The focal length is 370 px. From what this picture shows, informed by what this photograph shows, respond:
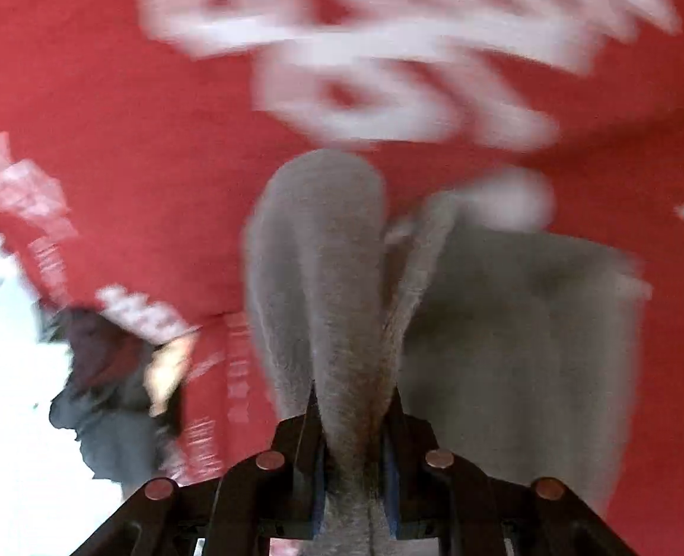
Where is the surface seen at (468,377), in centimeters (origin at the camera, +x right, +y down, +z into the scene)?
(5.3, 4.1, 14.2)

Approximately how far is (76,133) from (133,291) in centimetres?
46.2

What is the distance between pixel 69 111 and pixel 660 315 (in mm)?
375

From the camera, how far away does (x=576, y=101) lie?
0.396ft

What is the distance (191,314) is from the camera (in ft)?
2.153

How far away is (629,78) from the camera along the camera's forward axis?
10.1cm

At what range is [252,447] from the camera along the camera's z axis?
0.507 meters

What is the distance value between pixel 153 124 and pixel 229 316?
54.8cm

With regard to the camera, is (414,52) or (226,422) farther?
(226,422)

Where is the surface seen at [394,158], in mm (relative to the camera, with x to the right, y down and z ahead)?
(28, -64, 185)

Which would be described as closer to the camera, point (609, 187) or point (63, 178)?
point (609, 187)

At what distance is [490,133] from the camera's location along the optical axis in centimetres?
15.4

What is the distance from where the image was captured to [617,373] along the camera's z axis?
0.405 feet

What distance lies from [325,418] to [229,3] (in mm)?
156

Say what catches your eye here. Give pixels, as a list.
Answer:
- grey garment [515,344]
- red shirt [34,71]

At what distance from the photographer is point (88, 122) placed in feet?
0.612

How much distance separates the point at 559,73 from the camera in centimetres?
11.0

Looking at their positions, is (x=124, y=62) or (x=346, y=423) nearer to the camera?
(x=346, y=423)
